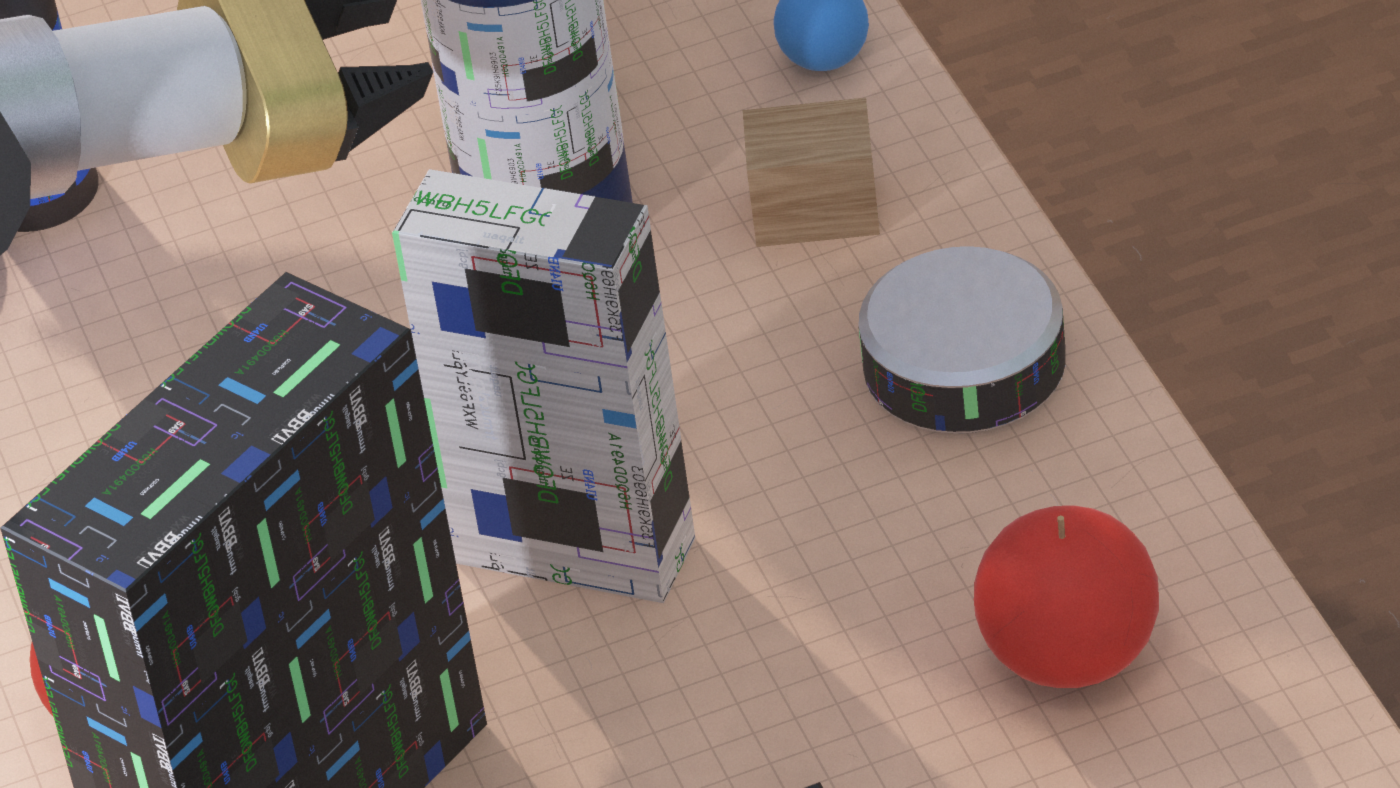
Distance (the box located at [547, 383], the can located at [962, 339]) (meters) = 0.2
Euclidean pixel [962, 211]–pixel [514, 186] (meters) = 0.3
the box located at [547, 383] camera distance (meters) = 1.9
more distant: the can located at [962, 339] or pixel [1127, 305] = pixel [1127, 305]
